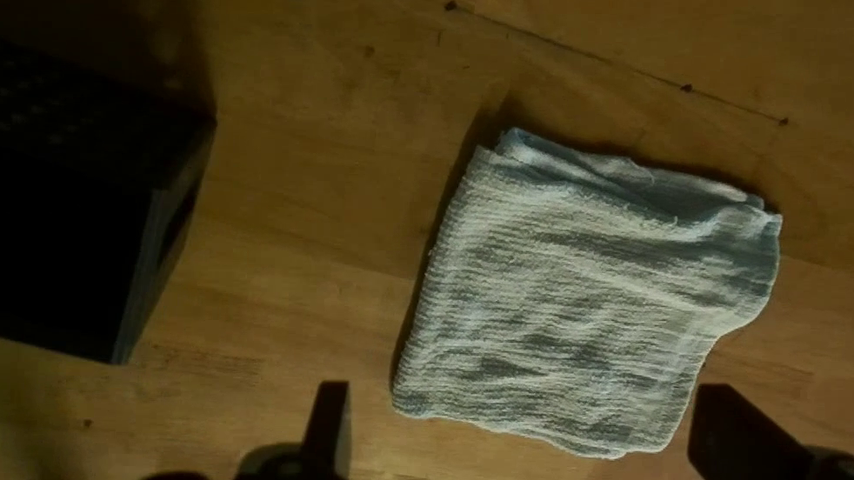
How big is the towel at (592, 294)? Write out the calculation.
Physical span ≈ 20.3 cm
Opposite edges: (553, 443), (629, 159)
Apparent span = √((629 − 553)² + (443 − 159)²) = 294 px
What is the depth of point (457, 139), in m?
0.36
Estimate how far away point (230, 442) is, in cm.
44.3
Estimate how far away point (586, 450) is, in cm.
46.3
